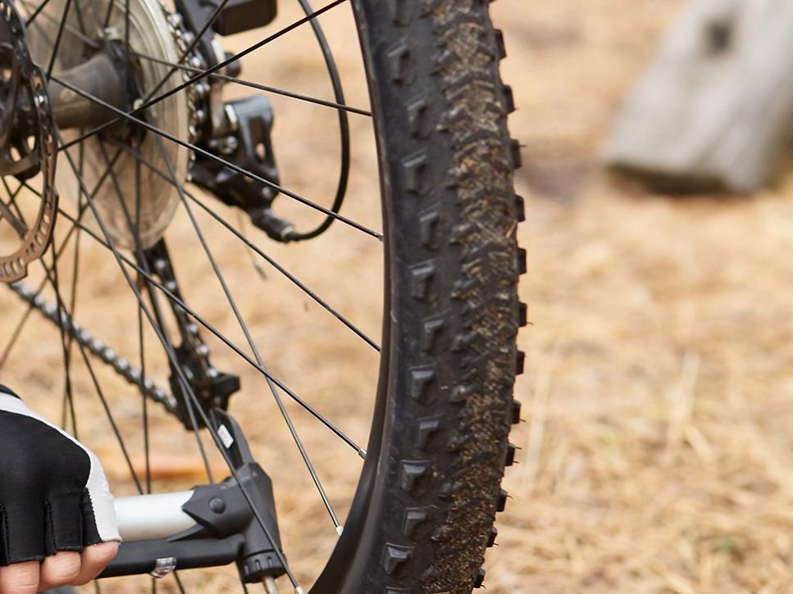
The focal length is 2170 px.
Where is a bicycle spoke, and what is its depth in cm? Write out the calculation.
Location: (180, 372)
Edge pixels: (66, 155), (298, 584)
Size in pixels = sqrt((298 - 66)^2 + (584 - 155)^2) = 488 px
Physical size ≈ 26.9 cm
Distance = focal length * physical size / size in pixels = 2170 * 26.9 / 488 = 119.6 cm
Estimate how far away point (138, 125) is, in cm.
119.4
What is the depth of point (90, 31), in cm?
120.1
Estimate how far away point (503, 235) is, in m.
0.953
